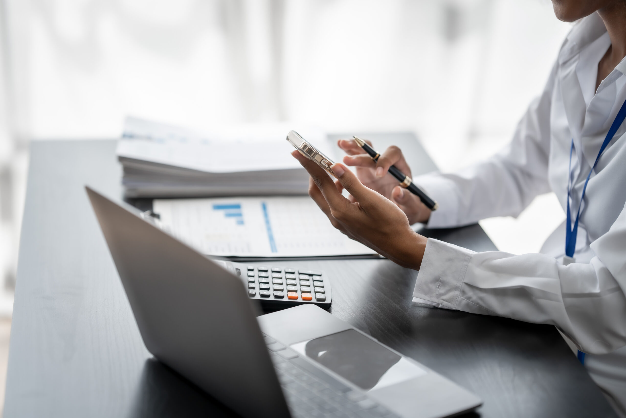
(1) Which object lies further away from the lens, the shirt cuff at (441, 274) or the paper document at (256, 226)?
Solution: Looking at the shirt cuff at (441, 274) and the paper document at (256, 226), the one further back is the paper document.
(2) Tell me the distance from the viewpoint to the calculator. (Unit: cm)
Solution: The calculator appears at a camera distance of 91.3 centimetres.
(3) Camera-to-black ballpoint pen range? (Unit: cm)
Solution: The camera sees the black ballpoint pen at a depth of 108.8 centimetres.
(4) i need the depth for pixel (568, 67)
(Unit: cm)
Solution: Pixel (568, 67) sits 114.8 centimetres from the camera.
(5) Tell me which of pixel (543, 294) and pixel (57, 213) is more distant from the lens.
Solution: From the camera's viewpoint, the farther of pixel (543, 294) and pixel (57, 213) is pixel (57, 213).
(6) Give me the range from the camera to pixel (306, 349). (Unit: cm)
Solution: The distance between the camera and pixel (306, 349) comes out to 81.1 centimetres.
